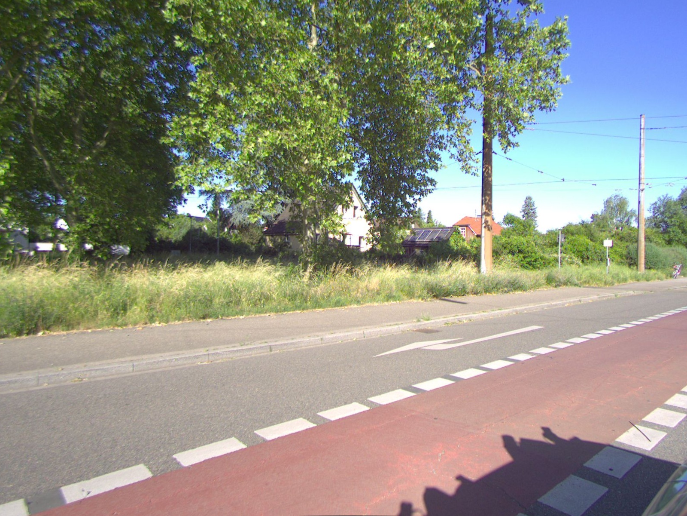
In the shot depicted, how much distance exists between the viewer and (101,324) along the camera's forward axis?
7.62m

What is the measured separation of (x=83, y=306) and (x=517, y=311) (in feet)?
33.2

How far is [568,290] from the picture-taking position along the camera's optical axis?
54.9ft

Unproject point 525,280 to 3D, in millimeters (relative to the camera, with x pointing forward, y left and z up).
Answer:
(16242, -6995, -821)

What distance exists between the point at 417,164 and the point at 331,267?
5.71 meters

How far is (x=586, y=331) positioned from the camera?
8.45 m

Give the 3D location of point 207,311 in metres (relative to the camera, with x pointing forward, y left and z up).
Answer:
(8.76, 2.77, -1.05)

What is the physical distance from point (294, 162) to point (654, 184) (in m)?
25.7

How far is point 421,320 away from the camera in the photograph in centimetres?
924

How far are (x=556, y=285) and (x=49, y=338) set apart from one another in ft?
59.0

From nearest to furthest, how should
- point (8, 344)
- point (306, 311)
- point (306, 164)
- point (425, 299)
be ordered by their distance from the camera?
point (8, 344), point (306, 311), point (306, 164), point (425, 299)

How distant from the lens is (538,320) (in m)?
9.86

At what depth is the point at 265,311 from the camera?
9488 millimetres

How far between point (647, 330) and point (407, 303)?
541 cm

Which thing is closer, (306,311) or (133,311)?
(133,311)

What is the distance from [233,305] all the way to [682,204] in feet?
191

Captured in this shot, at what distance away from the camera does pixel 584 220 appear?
126ft

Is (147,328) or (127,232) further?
(127,232)

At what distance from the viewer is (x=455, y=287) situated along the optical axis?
13.2 meters

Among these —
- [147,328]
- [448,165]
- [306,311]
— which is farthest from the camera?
[448,165]

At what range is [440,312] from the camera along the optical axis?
1024 centimetres

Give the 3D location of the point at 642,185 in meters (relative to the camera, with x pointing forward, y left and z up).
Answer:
(27.44, -19.58, 4.58)
